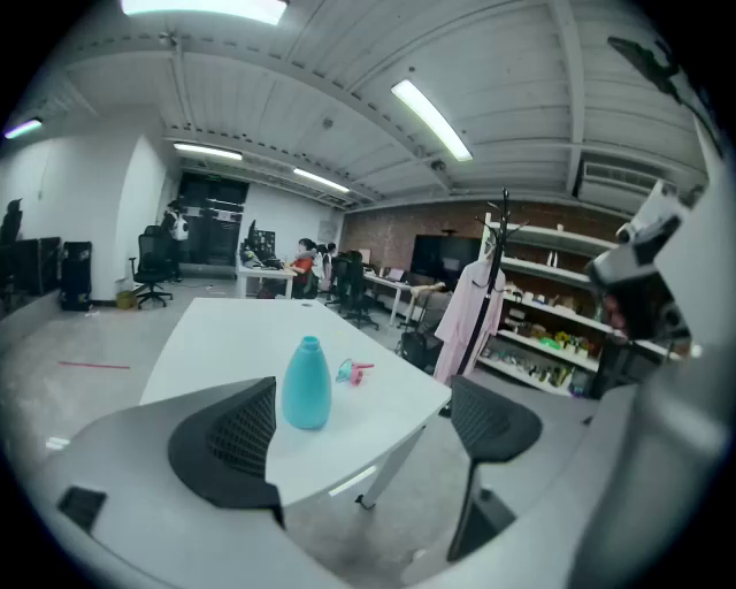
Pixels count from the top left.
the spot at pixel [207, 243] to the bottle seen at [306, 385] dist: 569.0 centimeters
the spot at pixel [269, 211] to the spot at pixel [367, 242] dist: 307.1 centimeters
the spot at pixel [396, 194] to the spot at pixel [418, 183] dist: 92.4 centimeters
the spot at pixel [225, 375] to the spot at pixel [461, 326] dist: 133.7 centimeters
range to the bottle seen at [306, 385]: 22.8 centimeters
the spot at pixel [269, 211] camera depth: 447.3 centimeters
